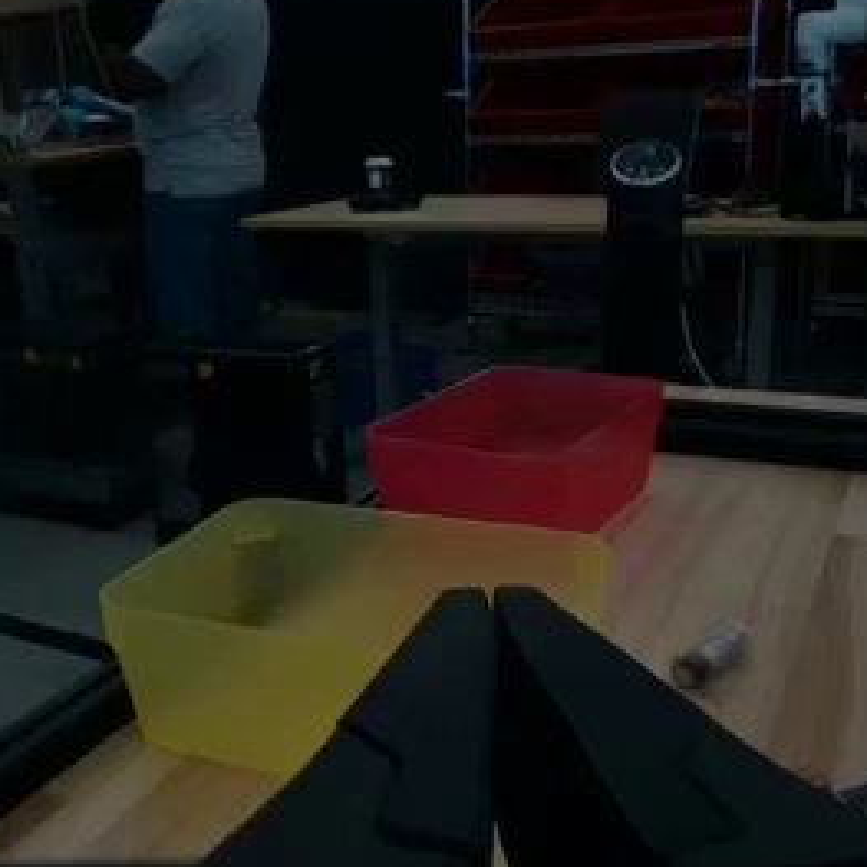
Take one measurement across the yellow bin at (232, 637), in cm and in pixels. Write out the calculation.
True size ≈ 16.7 cm
Opposite edges: (136, 701), (497, 524)
Size in the image = sqrt((497 - 136)^2 + (701 - 524)^2) = 402 px
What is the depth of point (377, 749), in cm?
7.1
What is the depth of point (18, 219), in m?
3.45
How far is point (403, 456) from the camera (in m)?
0.64
